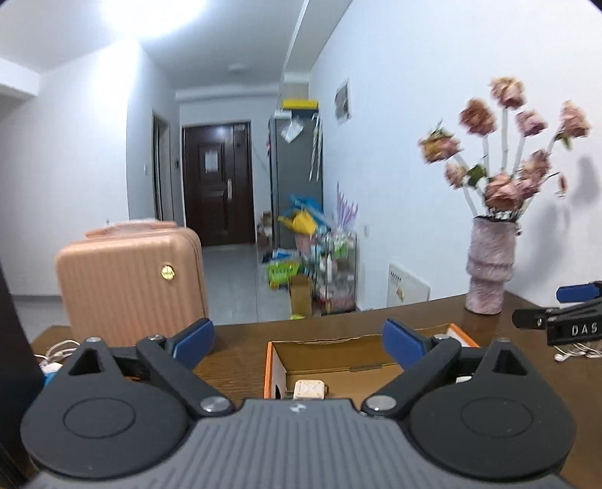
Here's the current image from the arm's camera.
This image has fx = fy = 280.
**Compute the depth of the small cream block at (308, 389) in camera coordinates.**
about 1.2 ft

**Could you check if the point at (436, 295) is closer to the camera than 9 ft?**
yes

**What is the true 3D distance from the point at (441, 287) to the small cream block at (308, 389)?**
about 3.3 ft

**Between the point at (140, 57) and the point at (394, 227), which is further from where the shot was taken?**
the point at (140, 57)

